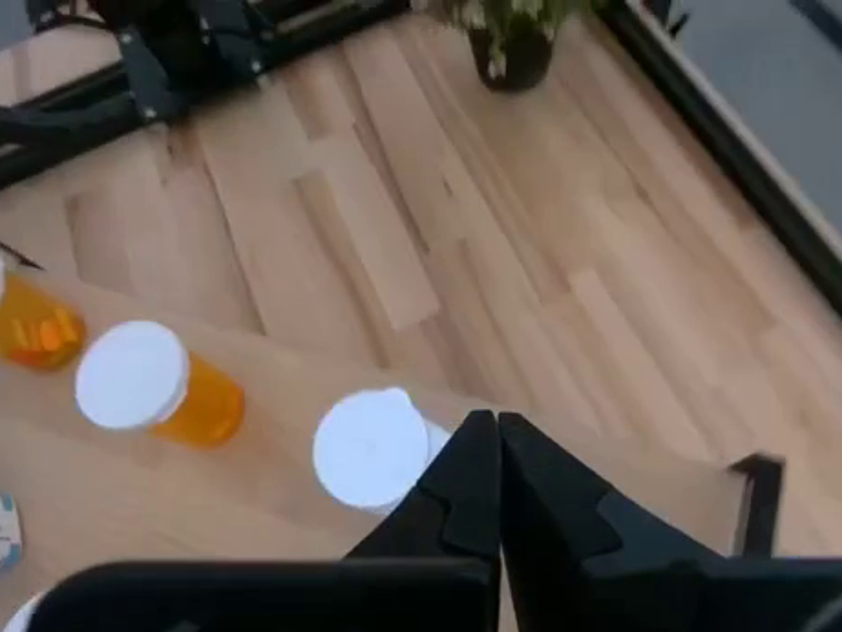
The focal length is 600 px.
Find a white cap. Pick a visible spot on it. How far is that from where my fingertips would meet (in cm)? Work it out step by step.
Where the fingertips would meet: at (502, 432), depth ≈ 10.9 cm
White cap: at (134, 364), depth ≈ 23.6 cm
Ahead = object depth - fingertip depth = 23.6 - 10.9 = 12.7 cm
Right of the fingertips ≈ -13.5 cm
Down from the fingertips ≈ -0.5 cm
Total distance = √(ahead² + right² + down²) = √(12.7² + (-13.5)² + (-0.5)²) = 18.5 cm
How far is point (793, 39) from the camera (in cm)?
154.8
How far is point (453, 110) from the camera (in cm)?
53.2
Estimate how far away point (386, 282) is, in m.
0.477
